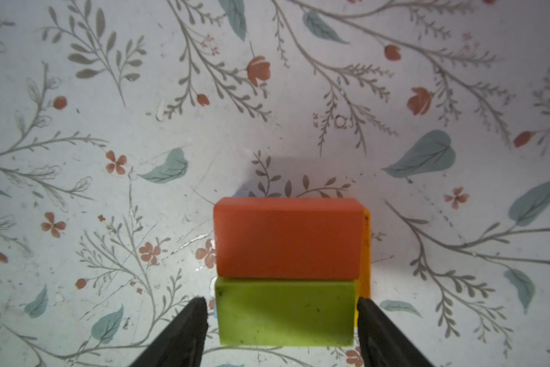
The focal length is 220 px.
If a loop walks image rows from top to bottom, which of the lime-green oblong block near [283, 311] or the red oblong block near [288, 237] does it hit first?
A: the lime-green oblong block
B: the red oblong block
B
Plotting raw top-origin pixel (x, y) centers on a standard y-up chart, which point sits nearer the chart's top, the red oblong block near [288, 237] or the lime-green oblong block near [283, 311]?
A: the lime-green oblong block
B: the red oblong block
A
